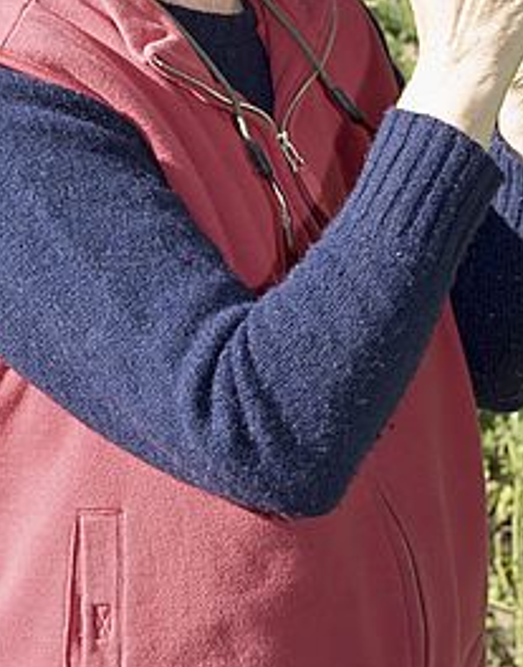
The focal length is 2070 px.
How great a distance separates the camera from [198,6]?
66.3 inches

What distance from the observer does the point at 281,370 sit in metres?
1.36

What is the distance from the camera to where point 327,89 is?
1.77 metres

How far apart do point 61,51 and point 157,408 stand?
0.92 feet

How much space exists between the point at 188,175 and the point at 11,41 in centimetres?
16

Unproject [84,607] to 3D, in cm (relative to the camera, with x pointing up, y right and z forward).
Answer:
(-20, -13, 154)

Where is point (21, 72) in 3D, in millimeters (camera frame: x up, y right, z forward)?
(185, -170, 1463)

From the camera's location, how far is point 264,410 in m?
1.37

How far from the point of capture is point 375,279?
137 cm

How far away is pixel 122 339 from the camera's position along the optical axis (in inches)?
54.7

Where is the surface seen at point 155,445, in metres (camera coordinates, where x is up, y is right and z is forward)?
(-0.08, -0.07, 1.43)

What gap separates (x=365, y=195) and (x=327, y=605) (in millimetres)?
356

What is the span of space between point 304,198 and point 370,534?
27cm

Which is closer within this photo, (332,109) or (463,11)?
(463,11)

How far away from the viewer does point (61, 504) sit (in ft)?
4.98

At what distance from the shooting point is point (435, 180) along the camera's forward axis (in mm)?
1403

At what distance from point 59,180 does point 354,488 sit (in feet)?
1.28

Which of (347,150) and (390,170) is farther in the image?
(347,150)

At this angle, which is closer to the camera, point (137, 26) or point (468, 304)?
point (137, 26)

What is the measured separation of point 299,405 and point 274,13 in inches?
20.2

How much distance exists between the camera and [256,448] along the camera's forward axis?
1383 mm
